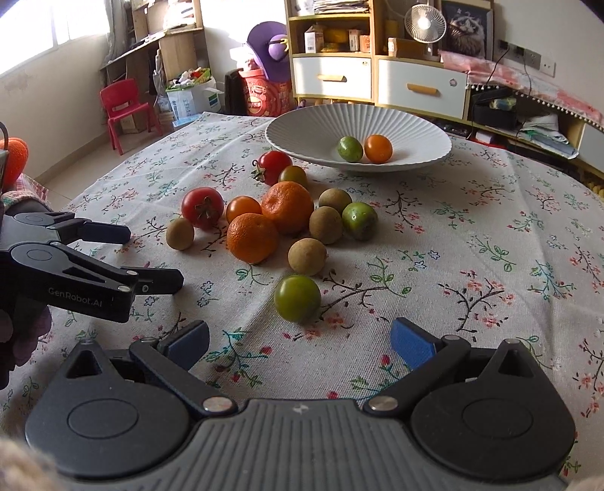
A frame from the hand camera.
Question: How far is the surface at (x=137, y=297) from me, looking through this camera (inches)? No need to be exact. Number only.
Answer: 7

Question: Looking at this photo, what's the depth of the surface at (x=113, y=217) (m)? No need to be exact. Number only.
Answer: 0.28

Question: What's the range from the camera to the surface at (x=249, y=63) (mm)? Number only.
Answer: 1179

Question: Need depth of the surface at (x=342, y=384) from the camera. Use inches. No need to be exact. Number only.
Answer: 5

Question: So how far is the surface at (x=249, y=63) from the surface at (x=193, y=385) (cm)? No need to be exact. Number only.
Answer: 154

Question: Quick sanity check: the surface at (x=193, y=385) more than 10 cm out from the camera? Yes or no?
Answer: no

